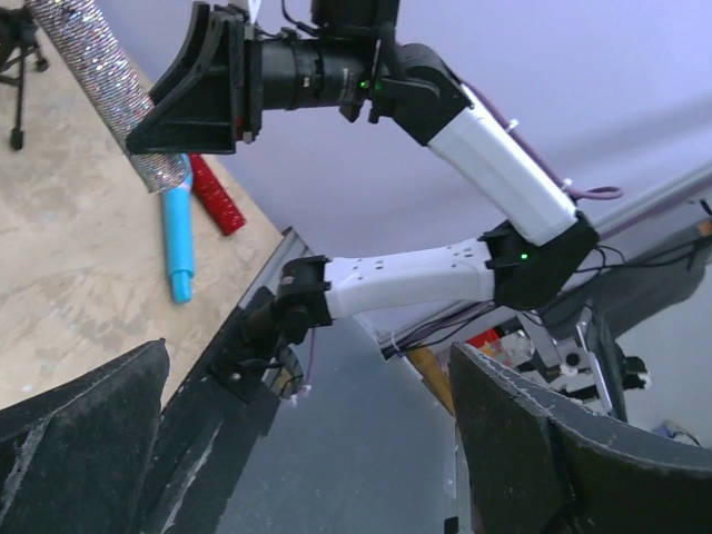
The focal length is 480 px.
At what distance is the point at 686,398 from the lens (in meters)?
2.410

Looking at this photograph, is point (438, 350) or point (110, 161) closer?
point (110, 161)

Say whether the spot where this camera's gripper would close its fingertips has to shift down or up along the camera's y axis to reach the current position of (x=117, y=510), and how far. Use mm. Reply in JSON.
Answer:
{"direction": "down", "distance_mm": 31}

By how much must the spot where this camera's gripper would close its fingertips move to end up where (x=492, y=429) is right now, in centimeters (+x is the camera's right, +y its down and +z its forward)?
(4.6, 1.1, -3.9)

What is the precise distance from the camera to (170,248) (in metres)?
0.595

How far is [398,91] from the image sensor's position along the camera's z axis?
15.66 inches

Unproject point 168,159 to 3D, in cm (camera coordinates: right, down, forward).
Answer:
(-14.9, -8.5, 37.2)

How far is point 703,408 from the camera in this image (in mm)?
2424

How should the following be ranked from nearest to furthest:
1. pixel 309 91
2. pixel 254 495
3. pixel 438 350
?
pixel 309 91
pixel 254 495
pixel 438 350

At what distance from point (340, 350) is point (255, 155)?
37.5cm

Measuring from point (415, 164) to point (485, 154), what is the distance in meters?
0.377

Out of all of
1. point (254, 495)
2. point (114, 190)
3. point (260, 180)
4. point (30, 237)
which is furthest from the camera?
point (260, 180)

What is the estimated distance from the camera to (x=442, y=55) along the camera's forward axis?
2.349 ft

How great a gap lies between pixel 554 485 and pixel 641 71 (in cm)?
77.1

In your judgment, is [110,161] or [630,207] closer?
[110,161]

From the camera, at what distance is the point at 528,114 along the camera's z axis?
0.733 metres

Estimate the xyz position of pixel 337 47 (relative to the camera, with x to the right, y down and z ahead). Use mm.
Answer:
(-15, -176, 383)

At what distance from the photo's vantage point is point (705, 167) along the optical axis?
0.714m

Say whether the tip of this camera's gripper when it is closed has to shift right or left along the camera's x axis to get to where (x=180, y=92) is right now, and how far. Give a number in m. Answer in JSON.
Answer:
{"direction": "left", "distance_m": 0.111}

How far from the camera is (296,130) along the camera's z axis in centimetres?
81.4

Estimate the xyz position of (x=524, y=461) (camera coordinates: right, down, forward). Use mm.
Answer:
(32, 37, 92)

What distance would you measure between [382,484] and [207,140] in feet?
1.906

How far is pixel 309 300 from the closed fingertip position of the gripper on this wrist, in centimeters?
41.8

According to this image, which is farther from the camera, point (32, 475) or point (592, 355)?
point (592, 355)

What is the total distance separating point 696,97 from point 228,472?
78.9cm

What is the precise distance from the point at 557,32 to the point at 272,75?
19.75 inches

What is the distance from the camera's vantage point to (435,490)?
0.841 meters
